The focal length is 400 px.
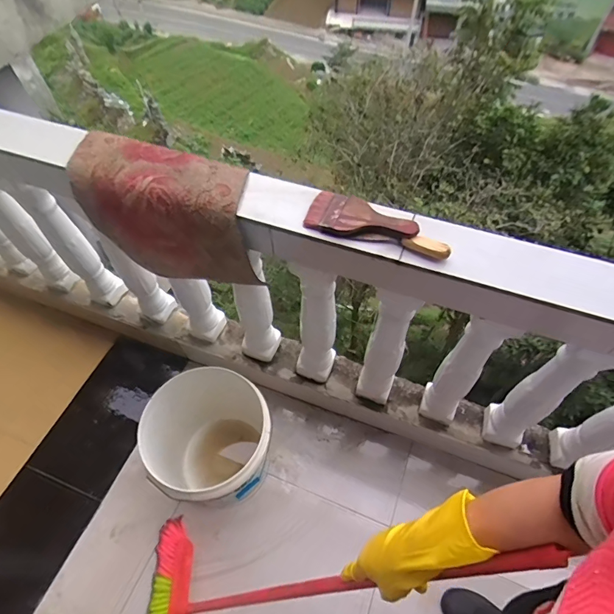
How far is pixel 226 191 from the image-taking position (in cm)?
74.9

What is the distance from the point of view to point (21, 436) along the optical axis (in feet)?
4.474

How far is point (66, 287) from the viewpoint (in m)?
1.464

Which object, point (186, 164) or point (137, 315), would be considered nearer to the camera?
point (186, 164)

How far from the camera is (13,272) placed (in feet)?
4.938

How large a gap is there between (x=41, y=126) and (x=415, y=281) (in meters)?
0.857

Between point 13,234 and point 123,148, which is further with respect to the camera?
point 13,234

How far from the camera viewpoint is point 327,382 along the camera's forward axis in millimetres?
1262

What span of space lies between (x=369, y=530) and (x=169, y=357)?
38.99 inches

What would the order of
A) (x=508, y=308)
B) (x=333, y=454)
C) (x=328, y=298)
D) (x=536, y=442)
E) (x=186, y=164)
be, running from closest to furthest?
(x=508, y=308), (x=186, y=164), (x=328, y=298), (x=536, y=442), (x=333, y=454)

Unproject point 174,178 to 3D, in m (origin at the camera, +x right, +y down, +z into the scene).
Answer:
(-0.255, -0.247, 0.773)

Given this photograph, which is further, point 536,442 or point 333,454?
point 333,454

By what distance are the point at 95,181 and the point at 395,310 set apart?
25.80 inches

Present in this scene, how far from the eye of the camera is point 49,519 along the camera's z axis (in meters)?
1.207

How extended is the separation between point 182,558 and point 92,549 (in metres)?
0.279

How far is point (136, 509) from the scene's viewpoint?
118.8 cm

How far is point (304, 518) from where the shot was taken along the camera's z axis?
1200mm

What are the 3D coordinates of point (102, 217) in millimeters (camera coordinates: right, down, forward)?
(-424, -186, 832)

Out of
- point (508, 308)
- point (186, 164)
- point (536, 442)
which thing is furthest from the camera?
point (536, 442)

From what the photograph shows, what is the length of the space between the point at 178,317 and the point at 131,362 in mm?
389

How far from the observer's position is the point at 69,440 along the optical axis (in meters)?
1.252

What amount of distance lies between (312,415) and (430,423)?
0.407 metres

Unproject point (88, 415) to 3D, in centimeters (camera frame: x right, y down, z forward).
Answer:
(-71.5, 35.6, 131.3)
